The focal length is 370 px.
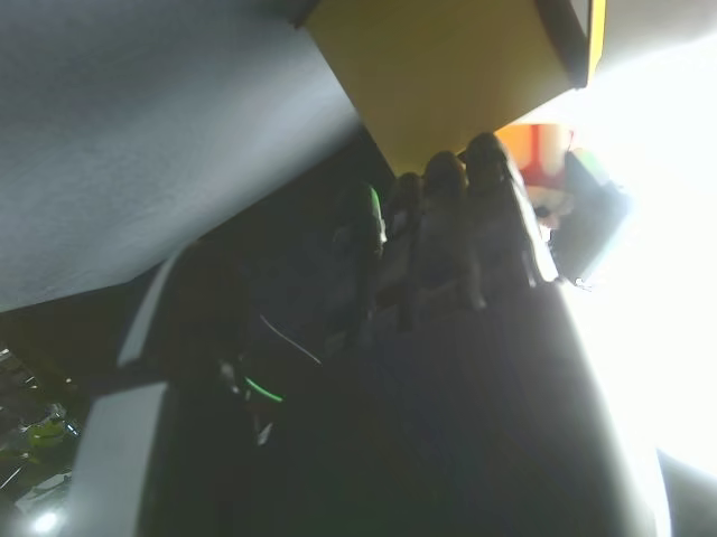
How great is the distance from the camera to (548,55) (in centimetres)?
13.2

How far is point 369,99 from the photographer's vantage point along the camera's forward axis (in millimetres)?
170

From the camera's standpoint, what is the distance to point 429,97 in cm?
15.7

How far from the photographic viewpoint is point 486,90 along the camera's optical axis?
0.146 meters

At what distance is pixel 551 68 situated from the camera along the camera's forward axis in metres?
0.134

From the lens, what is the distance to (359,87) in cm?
16.9

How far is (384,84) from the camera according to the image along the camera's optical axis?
16.3cm

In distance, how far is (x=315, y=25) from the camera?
0.532 feet

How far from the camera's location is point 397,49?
0.153 m

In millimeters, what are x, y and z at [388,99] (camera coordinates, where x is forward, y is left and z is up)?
(165, -2, 84)

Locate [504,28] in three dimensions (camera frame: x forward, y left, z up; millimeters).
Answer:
(133, -44, 94)

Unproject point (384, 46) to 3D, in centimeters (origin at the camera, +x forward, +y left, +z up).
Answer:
(15.4, -0.1, 10.0)
